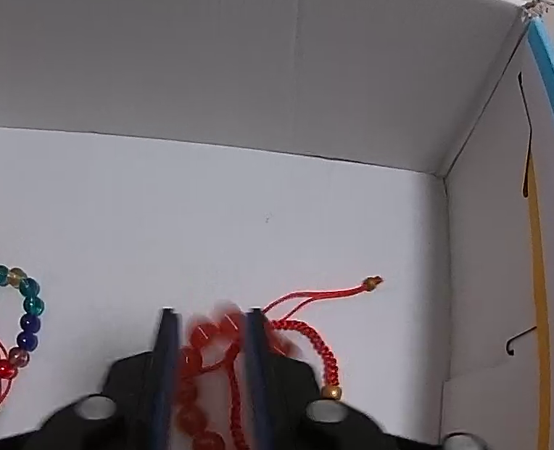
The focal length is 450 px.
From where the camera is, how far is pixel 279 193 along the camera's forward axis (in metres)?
0.233

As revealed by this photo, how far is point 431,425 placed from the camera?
0.605ft

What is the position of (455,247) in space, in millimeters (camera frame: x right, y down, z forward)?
(91, 11, 215)

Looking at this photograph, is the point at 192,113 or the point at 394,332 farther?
the point at 192,113

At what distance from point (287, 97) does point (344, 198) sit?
0.201 feet

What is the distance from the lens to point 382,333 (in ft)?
0.664

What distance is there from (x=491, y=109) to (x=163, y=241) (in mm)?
168

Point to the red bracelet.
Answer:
[212, 416]

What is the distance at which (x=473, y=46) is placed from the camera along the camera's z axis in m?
0.162

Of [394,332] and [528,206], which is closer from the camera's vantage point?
[528,206]

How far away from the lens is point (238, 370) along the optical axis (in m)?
0.187

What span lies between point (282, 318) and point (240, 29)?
0.422 ft

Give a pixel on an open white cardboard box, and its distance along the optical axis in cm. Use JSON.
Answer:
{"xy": [204, 206], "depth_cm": 22.7}

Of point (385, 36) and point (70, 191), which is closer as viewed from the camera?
point (385, 36)

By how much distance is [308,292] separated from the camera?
0.688ft

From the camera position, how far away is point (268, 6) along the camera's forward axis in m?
0.161

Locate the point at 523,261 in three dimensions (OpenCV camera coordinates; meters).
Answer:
(0.088, 0.013, 0.141)

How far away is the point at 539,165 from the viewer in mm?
135

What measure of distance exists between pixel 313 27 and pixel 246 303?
125mm
